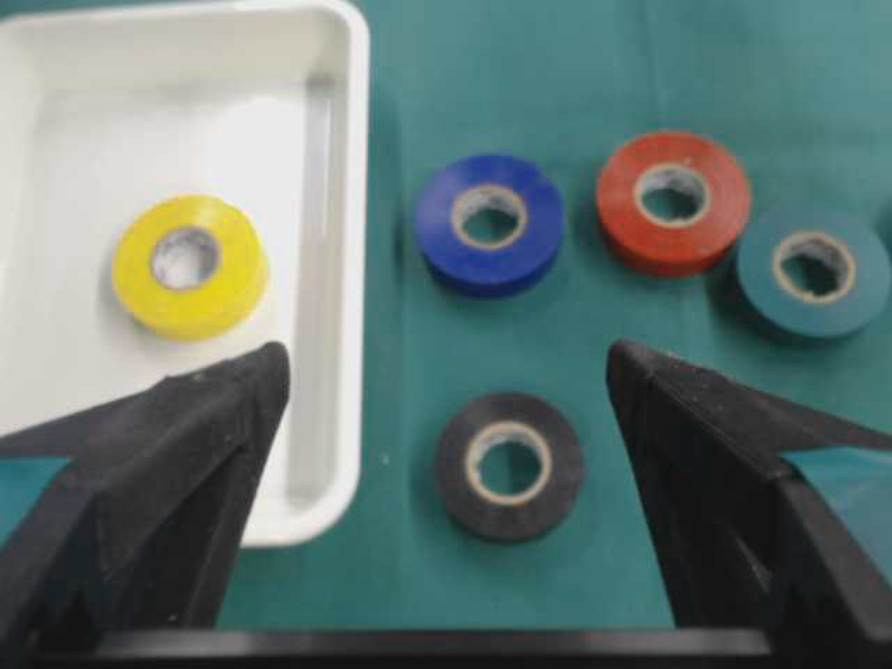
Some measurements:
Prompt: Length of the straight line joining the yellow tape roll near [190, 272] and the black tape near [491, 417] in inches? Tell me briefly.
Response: Approximately 6.7 in.

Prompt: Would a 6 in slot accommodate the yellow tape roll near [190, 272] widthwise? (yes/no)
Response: yes

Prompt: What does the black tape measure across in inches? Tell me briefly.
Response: The black tape: about 2.5 in.

